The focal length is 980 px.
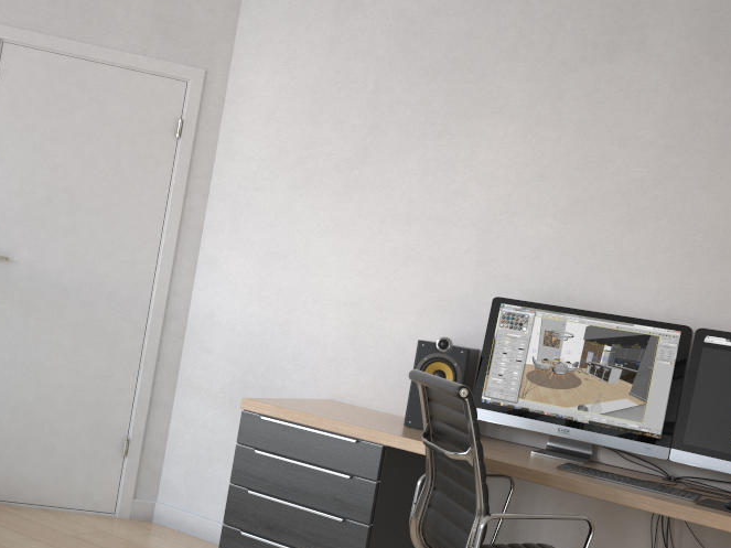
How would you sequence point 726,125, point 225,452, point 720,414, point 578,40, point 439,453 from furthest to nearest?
point 225,452, point 578,40, point 726,125, point 720,414, point 439,453

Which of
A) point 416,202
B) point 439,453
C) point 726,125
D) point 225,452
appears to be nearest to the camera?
point 439,453

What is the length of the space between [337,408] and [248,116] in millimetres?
1501

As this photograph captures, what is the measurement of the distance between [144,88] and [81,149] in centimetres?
41

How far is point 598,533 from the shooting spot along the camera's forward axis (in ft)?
11.5

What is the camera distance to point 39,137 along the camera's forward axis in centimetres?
441

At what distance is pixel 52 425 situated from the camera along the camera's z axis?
4.43 meters

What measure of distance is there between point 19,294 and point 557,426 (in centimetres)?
247

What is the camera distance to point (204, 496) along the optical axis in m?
4.42

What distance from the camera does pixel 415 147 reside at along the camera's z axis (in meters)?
4.09

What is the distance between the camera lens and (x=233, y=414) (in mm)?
4391

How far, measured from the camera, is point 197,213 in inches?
181

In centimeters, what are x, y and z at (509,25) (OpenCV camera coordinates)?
(57, -98, 394)

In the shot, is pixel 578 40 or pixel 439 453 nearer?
pixel 439 453

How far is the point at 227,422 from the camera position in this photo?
4.40 metres

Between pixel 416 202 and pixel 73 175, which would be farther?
pixel 73 175

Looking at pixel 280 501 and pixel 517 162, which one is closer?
pixel 280 501

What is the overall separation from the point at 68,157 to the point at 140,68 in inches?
20.6

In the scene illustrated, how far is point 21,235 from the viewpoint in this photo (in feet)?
14.4

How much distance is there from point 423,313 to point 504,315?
0.44 m

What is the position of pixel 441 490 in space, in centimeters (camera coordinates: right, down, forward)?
(24, 68, 305)

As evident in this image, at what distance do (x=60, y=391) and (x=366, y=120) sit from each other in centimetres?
186

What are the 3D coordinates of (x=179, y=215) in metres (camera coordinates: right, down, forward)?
(-0.87, -0.27, 4.57)
